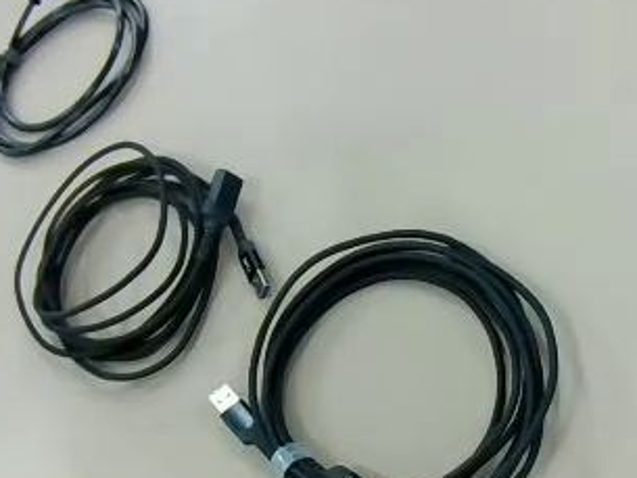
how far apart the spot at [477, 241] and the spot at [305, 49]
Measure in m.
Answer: Approx. 0.189 metres
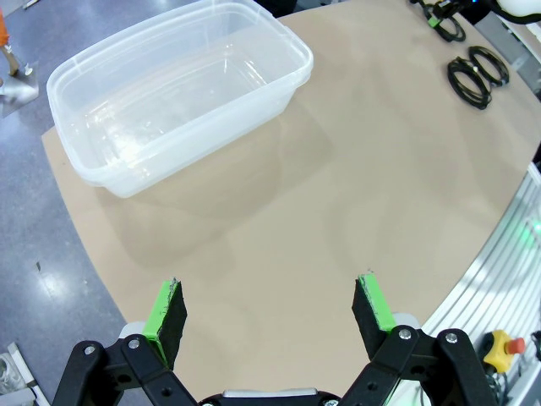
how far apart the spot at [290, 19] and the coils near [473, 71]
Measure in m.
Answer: Approx. 0.475 metres
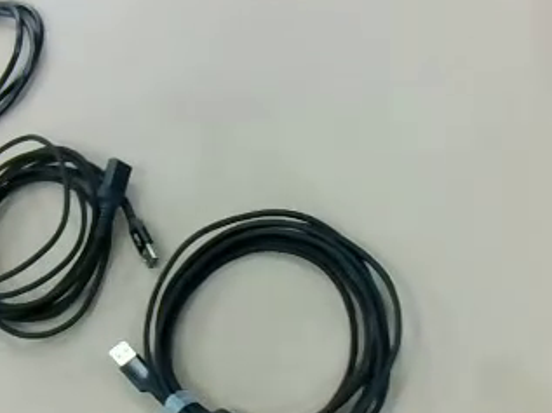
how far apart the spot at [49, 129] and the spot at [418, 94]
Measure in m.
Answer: Approx. 0.283 metres
